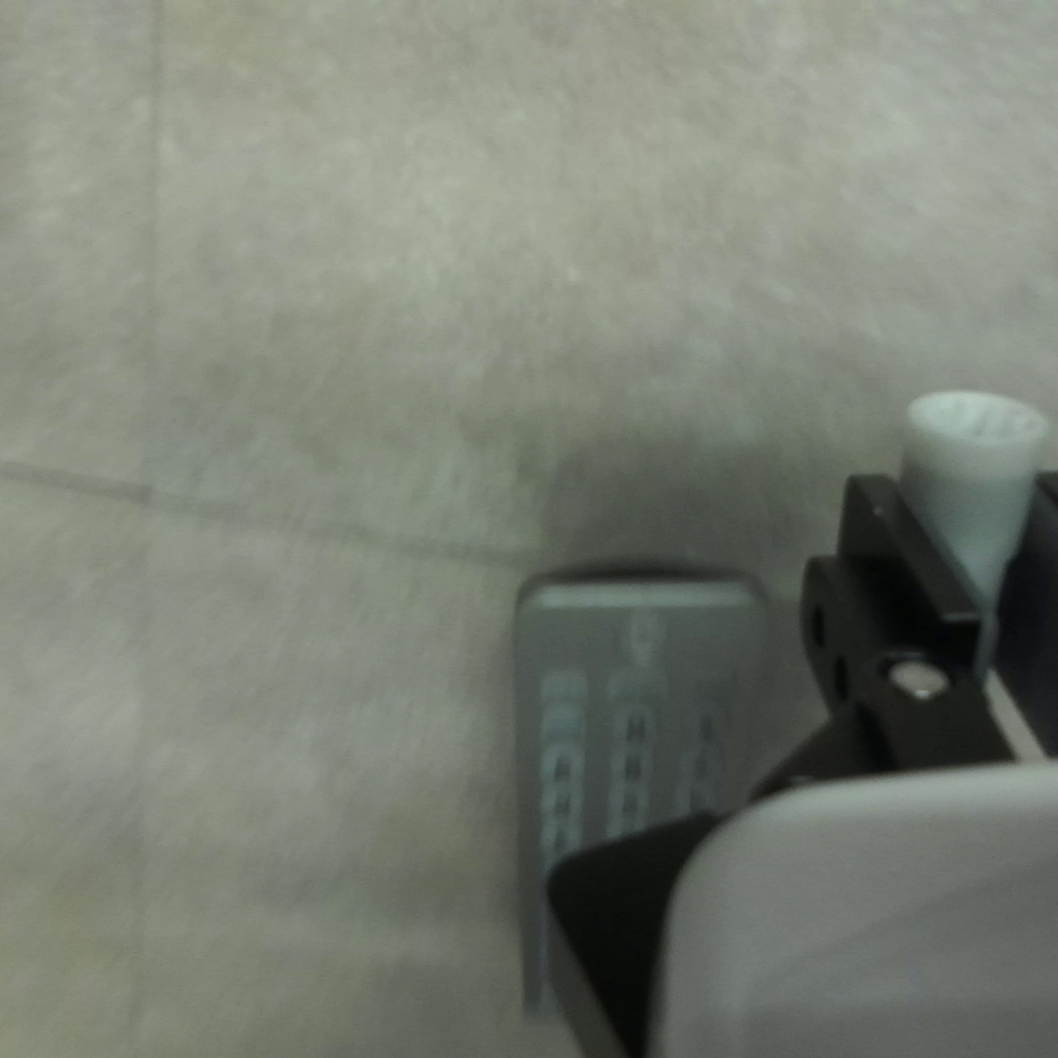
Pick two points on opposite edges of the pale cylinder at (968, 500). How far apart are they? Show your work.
Physical span ~ 1.8 cm
Edge pixels: (899, 483), (1025, 514)
Span in the image = sqrt((1025 - 899)**2 + (514 - 483)**2) = 130 px
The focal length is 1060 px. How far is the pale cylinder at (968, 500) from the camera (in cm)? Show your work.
Depth = focal length * physical span / span in the image = 1060 * 1.8 / 130 = 14.7 cm
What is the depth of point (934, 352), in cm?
18.9
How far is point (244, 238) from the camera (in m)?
0.174
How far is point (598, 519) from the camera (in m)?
0.207
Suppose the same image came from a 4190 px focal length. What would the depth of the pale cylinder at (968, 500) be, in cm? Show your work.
Depth = focal length * physical span / span in the image = 4190 * 1.8 / 130 = 58.0 cm
